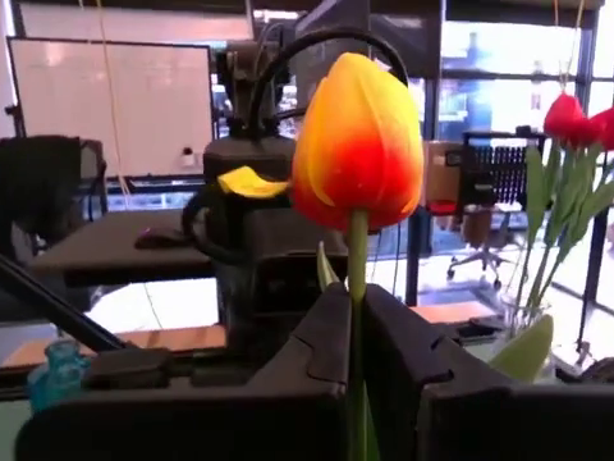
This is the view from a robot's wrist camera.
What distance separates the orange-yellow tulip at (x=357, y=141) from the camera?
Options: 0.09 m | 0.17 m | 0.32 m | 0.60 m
0.09 m
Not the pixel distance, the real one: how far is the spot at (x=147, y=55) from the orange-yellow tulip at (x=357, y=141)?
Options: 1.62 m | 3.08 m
3.08 m
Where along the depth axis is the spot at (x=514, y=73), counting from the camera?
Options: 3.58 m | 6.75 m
3.58 m
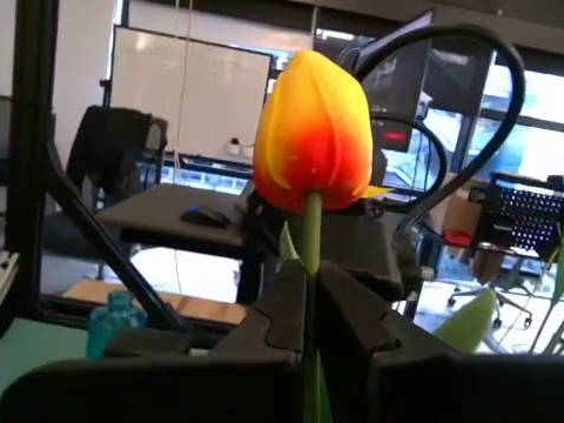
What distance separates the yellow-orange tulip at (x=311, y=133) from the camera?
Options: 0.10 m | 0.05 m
0.10 m
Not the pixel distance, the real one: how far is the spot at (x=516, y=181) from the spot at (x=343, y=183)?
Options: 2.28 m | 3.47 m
2.28 m
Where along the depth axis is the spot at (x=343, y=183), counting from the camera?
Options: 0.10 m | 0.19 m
0.10 m
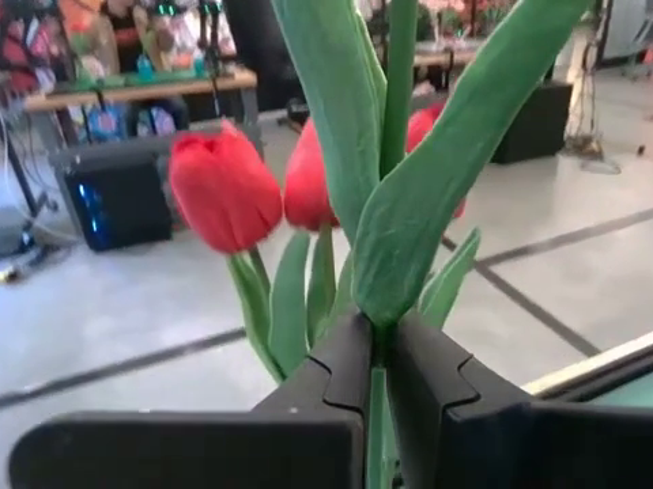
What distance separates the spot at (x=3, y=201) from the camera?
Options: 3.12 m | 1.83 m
3.12 m
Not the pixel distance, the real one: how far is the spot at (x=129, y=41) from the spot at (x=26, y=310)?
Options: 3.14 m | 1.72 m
1.72 m
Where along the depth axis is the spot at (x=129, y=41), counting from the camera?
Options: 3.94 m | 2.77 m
2.77 m
